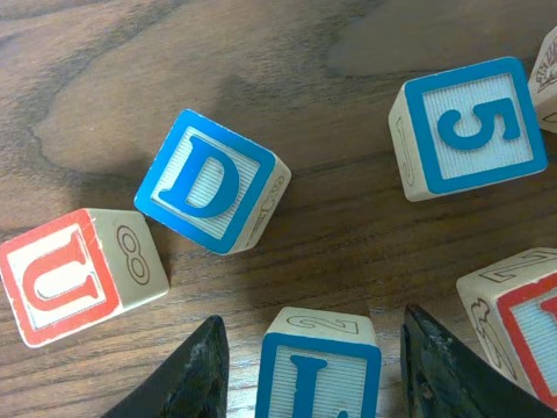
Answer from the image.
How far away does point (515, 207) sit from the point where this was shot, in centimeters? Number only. 11.5
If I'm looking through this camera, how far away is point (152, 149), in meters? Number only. 0.135
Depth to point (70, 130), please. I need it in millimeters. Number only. 141
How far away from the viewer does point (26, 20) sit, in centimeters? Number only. 14.7
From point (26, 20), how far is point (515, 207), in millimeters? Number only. 187
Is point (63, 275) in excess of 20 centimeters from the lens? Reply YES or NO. NO.
